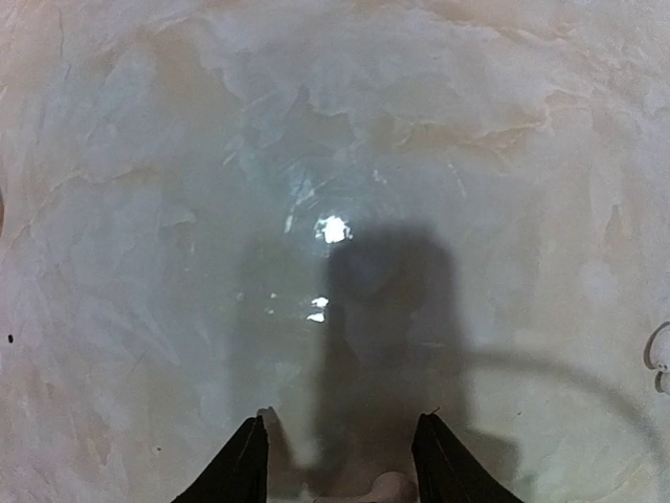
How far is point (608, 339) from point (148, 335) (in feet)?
0.496

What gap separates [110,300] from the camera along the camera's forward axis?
0.103m

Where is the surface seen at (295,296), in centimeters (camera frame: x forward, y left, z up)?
(10.0, 1.1, -1.3)

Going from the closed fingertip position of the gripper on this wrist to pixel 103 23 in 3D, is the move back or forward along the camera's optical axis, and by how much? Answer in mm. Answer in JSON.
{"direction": "forward", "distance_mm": 18}

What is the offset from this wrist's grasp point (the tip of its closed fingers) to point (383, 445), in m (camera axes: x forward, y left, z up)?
(0.002, -0.013, -0.006)

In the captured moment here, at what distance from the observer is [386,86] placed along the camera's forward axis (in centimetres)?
10.1

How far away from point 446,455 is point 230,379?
0.212 feet

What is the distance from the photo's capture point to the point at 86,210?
0.106 meters

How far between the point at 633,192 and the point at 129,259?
0.174 m

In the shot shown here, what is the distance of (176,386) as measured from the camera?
10.0 cm

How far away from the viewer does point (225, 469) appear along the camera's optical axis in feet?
0.212

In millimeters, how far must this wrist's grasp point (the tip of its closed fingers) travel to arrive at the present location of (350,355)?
24

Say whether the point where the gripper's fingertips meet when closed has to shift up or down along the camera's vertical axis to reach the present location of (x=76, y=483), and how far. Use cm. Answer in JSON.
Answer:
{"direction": "down", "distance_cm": 4.7}

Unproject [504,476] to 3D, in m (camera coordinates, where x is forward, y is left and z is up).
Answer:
(0.092, -0.055, -0.074)

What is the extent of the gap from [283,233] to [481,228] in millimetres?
57

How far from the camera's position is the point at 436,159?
9.9 centimetres

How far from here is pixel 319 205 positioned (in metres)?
0.100

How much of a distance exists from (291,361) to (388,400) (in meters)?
0.030

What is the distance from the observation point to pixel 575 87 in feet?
0.318

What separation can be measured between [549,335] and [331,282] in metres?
0.069

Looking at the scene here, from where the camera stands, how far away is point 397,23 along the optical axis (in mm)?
102

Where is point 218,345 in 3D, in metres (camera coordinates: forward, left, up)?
(0.100, 0.035, -0.028)
